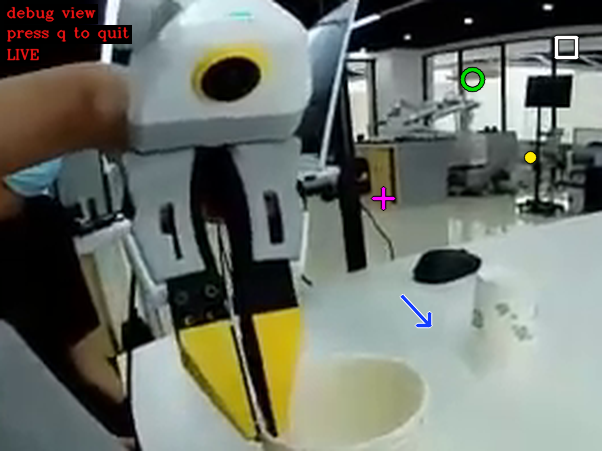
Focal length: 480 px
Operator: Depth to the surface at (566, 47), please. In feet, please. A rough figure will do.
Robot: 17 ft
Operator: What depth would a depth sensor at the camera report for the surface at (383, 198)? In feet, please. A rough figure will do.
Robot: 17 ft
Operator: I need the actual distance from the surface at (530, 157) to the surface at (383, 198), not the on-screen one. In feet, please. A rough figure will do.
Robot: 6 ft
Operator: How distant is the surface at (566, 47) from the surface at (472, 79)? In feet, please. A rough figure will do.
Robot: 4 ft
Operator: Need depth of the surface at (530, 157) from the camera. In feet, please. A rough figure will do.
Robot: 17 ft
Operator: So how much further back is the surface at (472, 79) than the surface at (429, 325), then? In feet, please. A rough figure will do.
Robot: 17 ft
